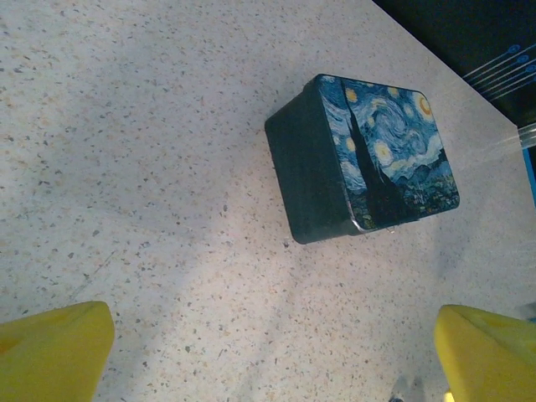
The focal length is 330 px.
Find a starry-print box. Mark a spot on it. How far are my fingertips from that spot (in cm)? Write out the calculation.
Where the fingertips would meet: at (272, 320), depth ≈ 9.3 cm
Starry-print box: at (360, 158), depth ≈ 25.5 cm
Forward = object depth - fingertip depth = 25.5 - 9.3 = 16.2 cm
Right of the fingertips ≈ 7.1 cm
Down from the fingertips ≈ -6.7 cm
Straight-line distance = sqrt(forward^2 + right^2 + down^2) = sqrt(16.2^2 + 7.1^2 + (-6.7)^2) = 18.9 cm
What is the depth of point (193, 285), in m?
0.23
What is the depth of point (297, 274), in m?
0.28
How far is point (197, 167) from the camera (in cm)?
25.7
